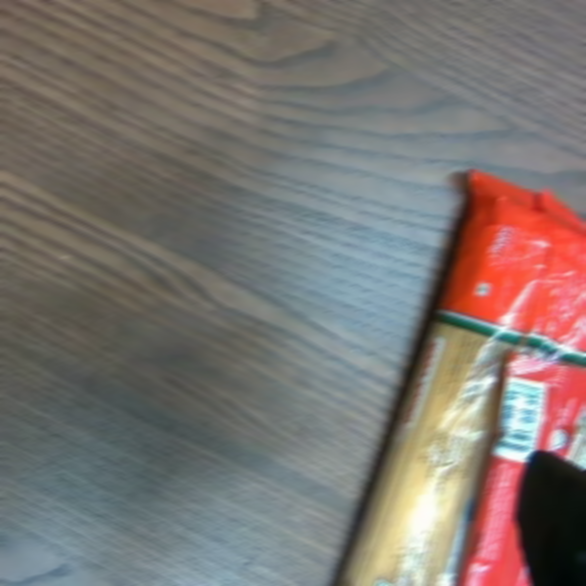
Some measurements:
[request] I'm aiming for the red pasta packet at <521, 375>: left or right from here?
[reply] I'm going with right.
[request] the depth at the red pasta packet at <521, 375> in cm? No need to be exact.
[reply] Somewhere near 21 centimetres.
